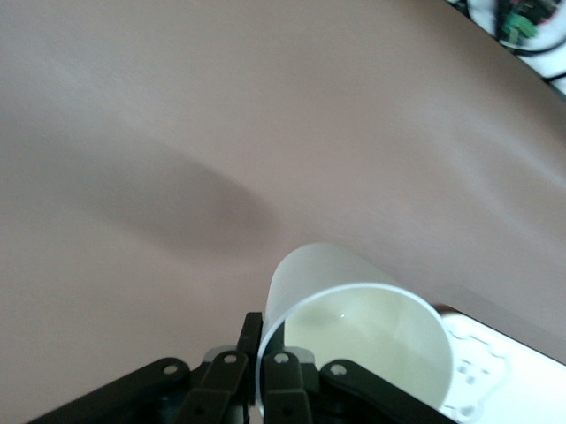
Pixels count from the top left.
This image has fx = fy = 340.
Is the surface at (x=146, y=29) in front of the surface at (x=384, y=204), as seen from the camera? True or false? True.
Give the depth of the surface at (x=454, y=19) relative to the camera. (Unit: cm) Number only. 29.2
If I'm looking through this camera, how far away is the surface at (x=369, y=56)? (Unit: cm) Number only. 28.6
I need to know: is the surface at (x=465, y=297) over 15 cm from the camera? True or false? True.
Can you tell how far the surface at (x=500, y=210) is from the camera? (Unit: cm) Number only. 32.4
